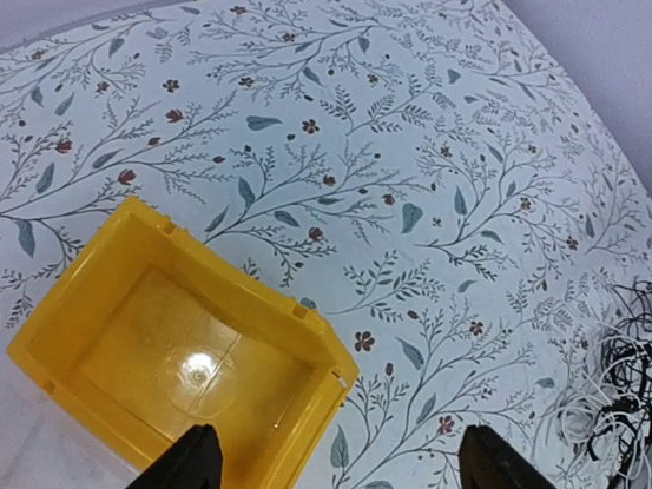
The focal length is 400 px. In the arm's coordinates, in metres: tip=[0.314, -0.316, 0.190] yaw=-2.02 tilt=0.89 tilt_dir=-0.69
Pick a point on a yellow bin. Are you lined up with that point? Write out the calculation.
Yellow bin: pixel (152, 341)
Where the gripper would land, going straight down: (266, 423)
Gap right in the image ≈ -0.083 m
Gap up in the image ≈ 0.051 m
Image right, in the arm's axes = (cos(yaw), sin(yaw)) = (cos(-2.02), sin(-2.02)) = (-0.434, -0.901)
Image up, in the arm's axes = (-sin(yaw), cos(yaw)) = (0.901, -0.434)
Move = gap right · image right + gap up · image up = -0.083 · (-0.434, -0.901) + 0.051 · (0.901, -0.434) = (0.082, 0.053) m
Target = tip + move = (0.314, -0.316) + (0.082, 0.053) = (0.396, -0.263) m
Length of the move = √(0.082² + 0.053²) = 0.098 m
Lined up (within 0.02 m)? 0.098 ≥ 0.02, so no
